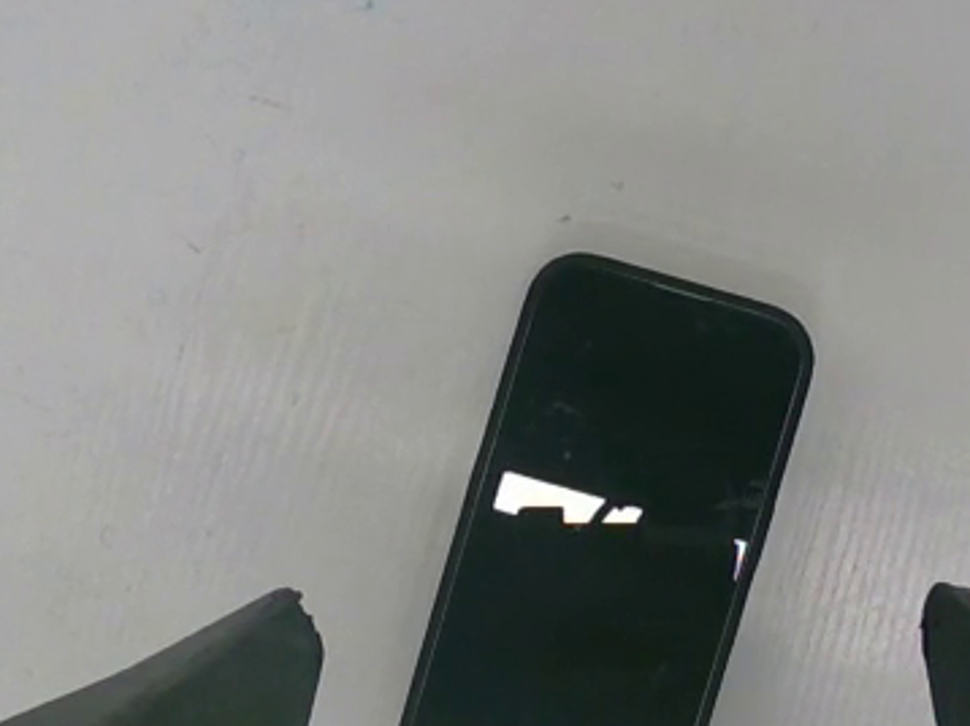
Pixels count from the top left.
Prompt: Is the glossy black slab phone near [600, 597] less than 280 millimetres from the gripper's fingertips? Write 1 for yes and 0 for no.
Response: 1

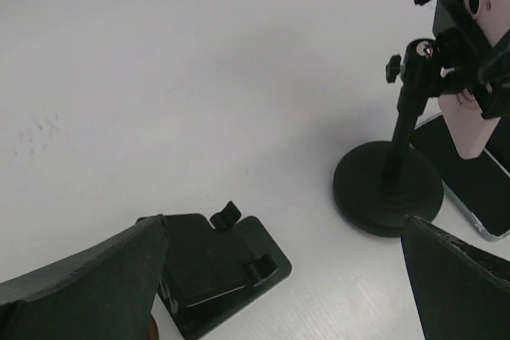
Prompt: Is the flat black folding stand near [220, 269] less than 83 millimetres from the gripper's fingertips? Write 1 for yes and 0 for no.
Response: 0

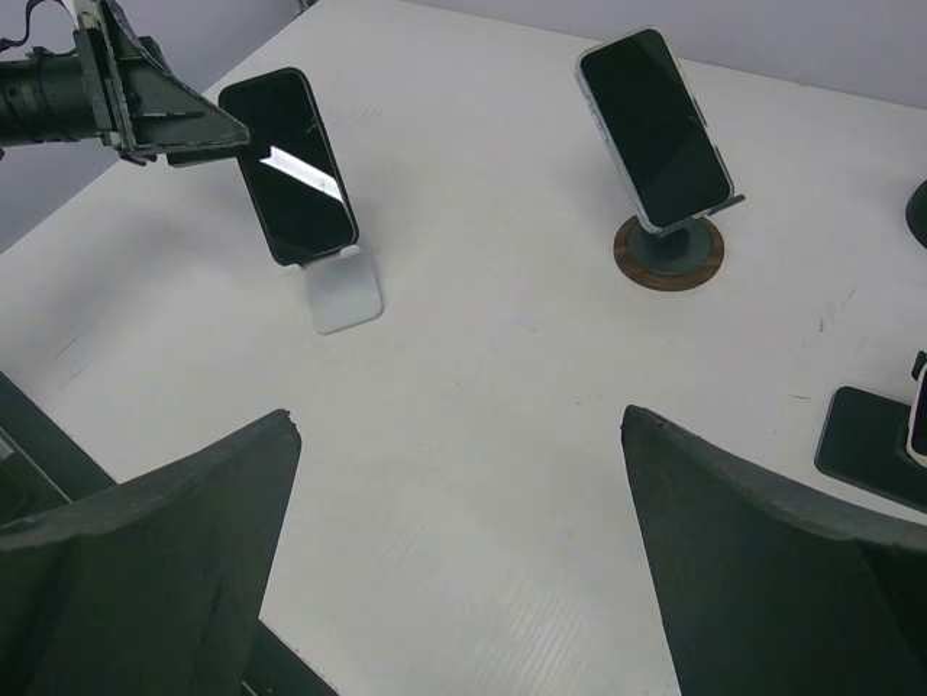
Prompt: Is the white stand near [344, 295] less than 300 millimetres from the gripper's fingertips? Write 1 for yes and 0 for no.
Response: 0

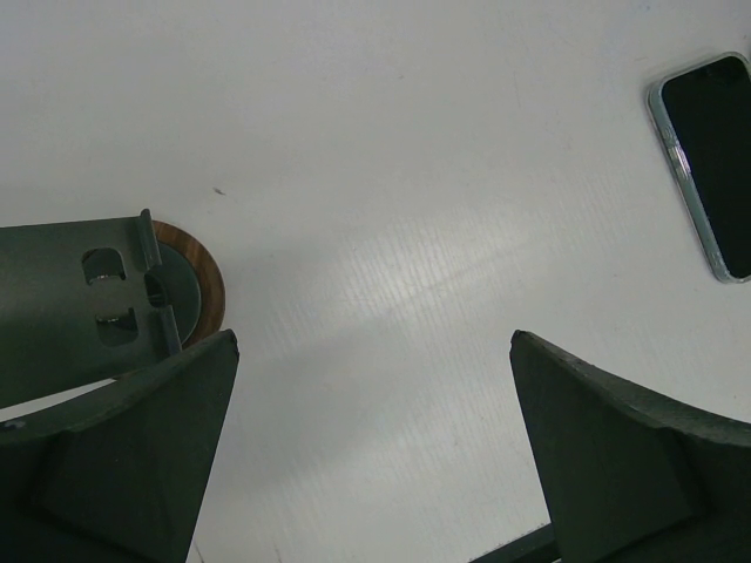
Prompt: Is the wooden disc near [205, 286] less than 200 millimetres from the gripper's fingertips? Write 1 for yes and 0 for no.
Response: 1

